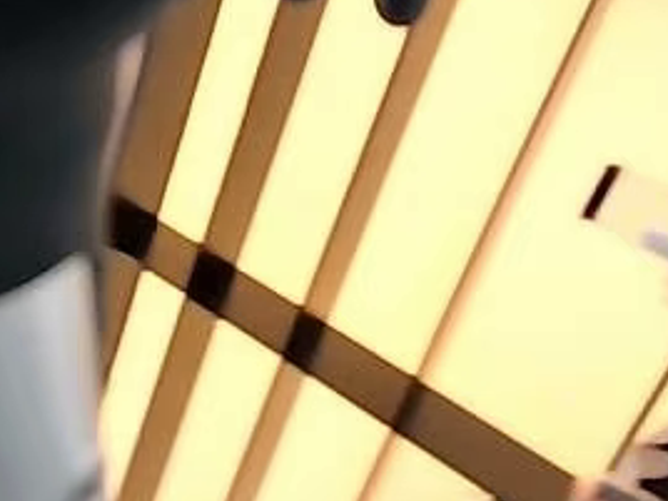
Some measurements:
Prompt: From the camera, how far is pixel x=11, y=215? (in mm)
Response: 65 millimetres

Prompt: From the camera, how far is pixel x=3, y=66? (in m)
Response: 0.056 metres

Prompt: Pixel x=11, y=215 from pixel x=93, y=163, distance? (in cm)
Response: 0.8 centimetres

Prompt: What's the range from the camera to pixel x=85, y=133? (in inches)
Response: 2.6 inches

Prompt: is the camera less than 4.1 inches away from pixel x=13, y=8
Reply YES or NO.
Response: YES

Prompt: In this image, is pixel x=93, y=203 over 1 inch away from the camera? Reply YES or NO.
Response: YES

